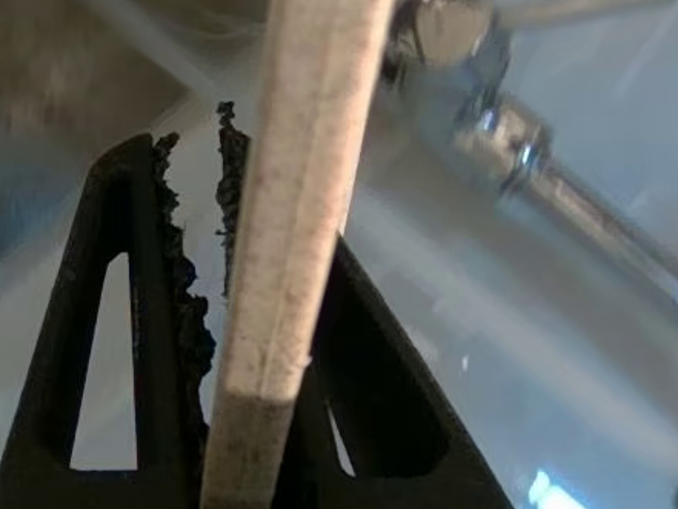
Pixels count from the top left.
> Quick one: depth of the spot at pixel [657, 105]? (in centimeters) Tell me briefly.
The spot at pixel [657, 105] lies at roughly 64.1 centimeters from the camera.
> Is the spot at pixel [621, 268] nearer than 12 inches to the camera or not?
no
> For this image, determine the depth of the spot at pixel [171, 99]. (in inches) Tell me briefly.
The spot at pixel [171, 99] sits 18.1 inches from the camera.
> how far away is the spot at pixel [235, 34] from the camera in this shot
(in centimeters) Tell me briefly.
The z-distance from the camera to the spot at pixel [235, 34] is 47.2 centimeters.
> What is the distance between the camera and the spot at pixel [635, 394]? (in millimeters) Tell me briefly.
From where the picture was taken, the spot at pixel [635, 394] is about 597 millimeters away.
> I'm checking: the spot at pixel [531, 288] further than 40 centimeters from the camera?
yes
